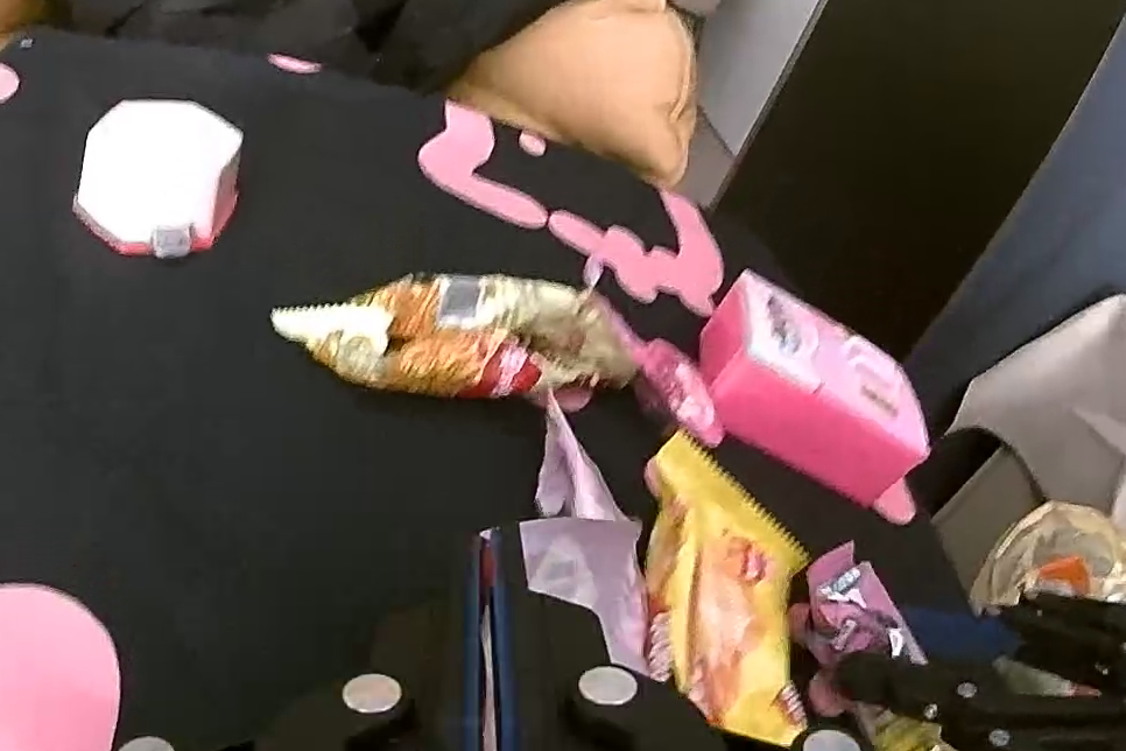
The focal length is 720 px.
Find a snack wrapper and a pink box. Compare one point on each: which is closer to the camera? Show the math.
Snack wrapper: pixel (447, 337), depth ~ 23.9 cm
Pink box: pixel (796, 385), depth ~ 28.5 cm
Depths: 23.9 < 28.5
Closer: snack wrapper
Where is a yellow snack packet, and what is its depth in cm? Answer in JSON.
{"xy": [718, 563], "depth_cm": 22.9}
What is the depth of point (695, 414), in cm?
27.9
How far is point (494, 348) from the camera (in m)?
0.243
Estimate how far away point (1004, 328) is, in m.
0.480
